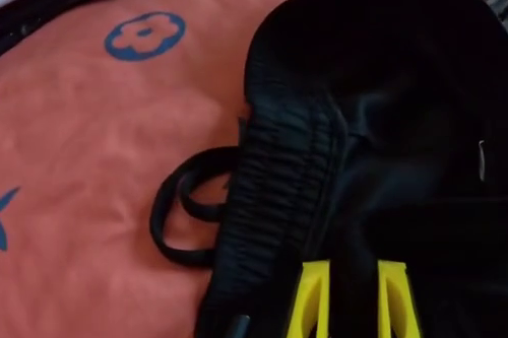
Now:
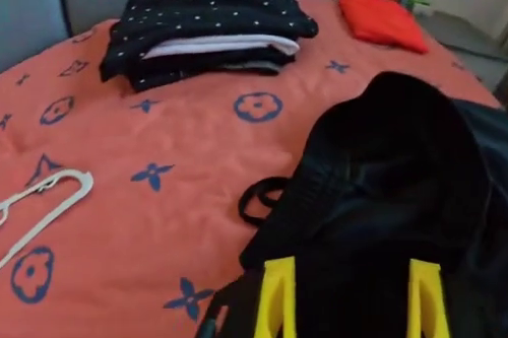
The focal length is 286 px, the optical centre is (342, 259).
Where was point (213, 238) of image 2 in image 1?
[127, 318]
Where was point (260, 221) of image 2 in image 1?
[202, 255]
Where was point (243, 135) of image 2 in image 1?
[127, 86]
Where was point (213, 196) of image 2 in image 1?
[100, 225]
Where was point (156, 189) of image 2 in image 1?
[3, 246]
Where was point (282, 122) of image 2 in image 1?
[191, 49]
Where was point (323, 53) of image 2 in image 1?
out of view
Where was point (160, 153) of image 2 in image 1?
out of view
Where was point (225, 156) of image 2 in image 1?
[101, 136]
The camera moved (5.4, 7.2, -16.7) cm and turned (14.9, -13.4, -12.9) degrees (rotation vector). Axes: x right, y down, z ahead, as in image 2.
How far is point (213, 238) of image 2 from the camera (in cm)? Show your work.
Match in image 1: (127, 318)
Lens distortion: too large to triangulate
Depth by eye ~ 32.2 cm
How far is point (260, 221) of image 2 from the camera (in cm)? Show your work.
Match in image 1: (202, 255)
Lens distortion: too large to triangulate
Depth by eye ~ 34.0 cm
